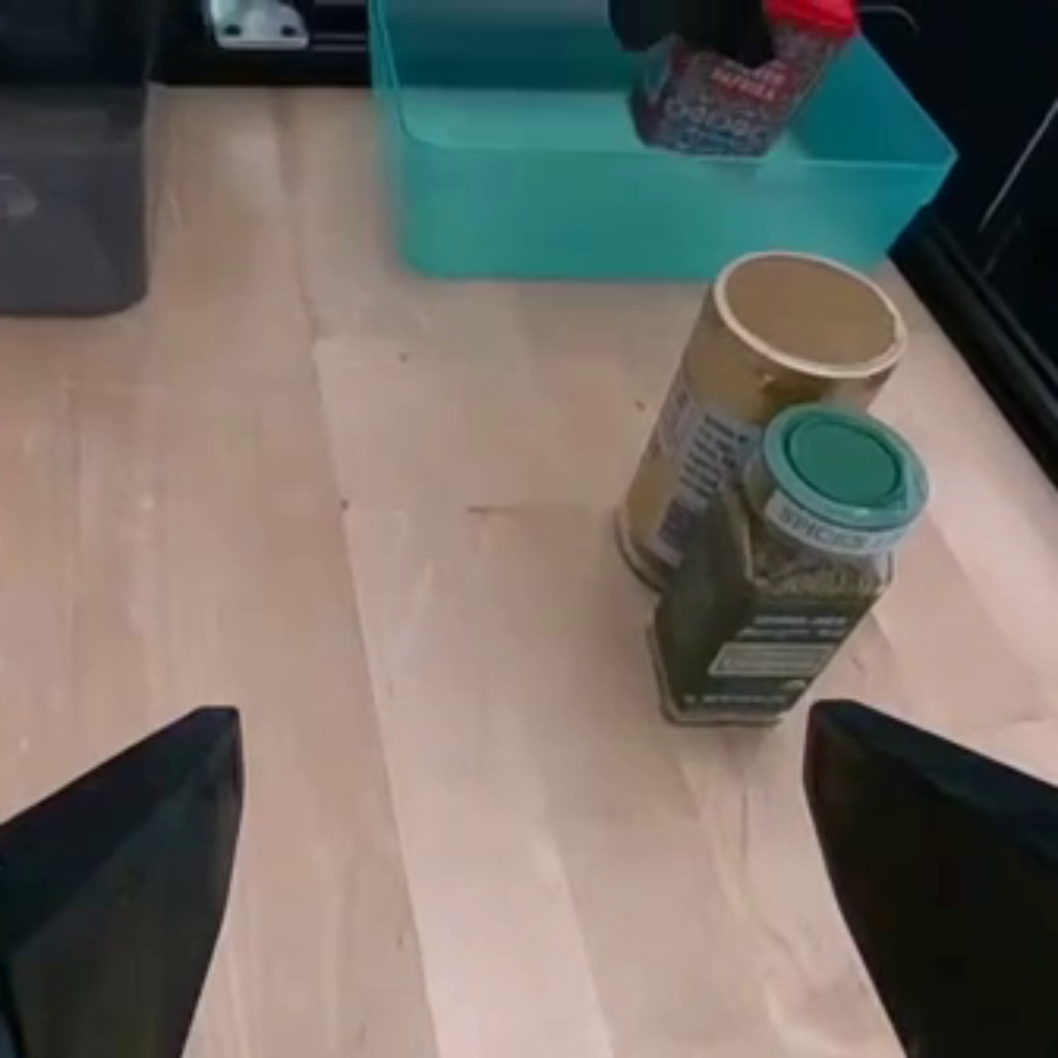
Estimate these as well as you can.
Which way, left or right, should the teal tray located at [536, 199] be dragged across the image to reach the green-lidded spice jar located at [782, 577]?
right

On the image's horizontal axis, does the teal tray located at [536, 199] fall left or right of the red blocky spice tin located at [713, 105]?
left

The teal tray located at [536, 199] is fixed in place; which horizontal direction should the green lid be shifted to reach it?
left

From the camera's viewpoint, does the green lid sit closer or farther than the teal tray located at [536, 199]?
closer

With respect to the picture, does the green lid head down or up to reach the teal tray located at [536, 199]?
up

Estimate the width of the green-lidded spice jar: is it above 2 cm? Write 1 for yes and 0 for no.
1

Does the green lid span less than 6.5 cm in width? Write 1 for yes and 0 for no.
1

When the green-lidded spice jar is moved to the red blocky spice tin located at [713, 105], is the motion up or down in the image?
up

